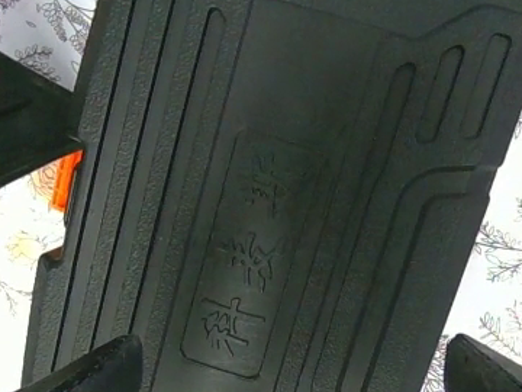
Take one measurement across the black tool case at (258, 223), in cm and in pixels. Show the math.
Real size ≈ 12.6 cm
Edge pixels: (78, 173), (459, 279)
Size in the image = sqrt((459 - 78)^2 + (279 - 173)^2) = 395 px
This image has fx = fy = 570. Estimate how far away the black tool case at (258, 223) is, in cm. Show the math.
Depth = focal length * real size / size in the image = 570 * 12.6 / 395 = 18.2 cm
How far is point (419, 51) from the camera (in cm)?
16.9
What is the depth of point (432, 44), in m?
0.17
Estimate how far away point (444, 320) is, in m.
0.18
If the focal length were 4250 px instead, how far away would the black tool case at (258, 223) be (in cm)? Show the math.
Depth = focal length * real size / size in the image = 4250 * 12.6 / 395 = 135.6 cm
